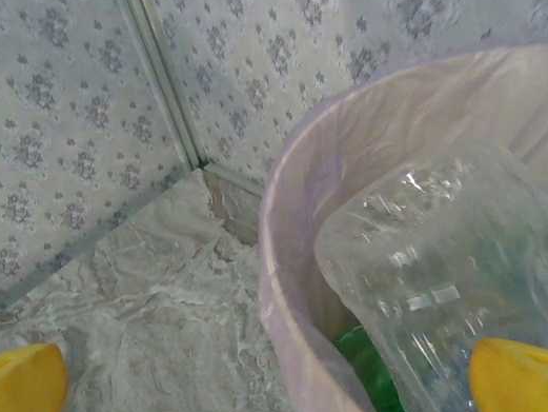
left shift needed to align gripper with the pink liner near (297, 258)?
no

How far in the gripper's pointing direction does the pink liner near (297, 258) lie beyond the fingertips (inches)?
Estimated 4.0 inches.

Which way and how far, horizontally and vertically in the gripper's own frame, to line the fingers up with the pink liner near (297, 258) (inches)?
Shift 0.6 inches right and 1.5 inches down.

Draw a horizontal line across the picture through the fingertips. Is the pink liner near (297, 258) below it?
No.

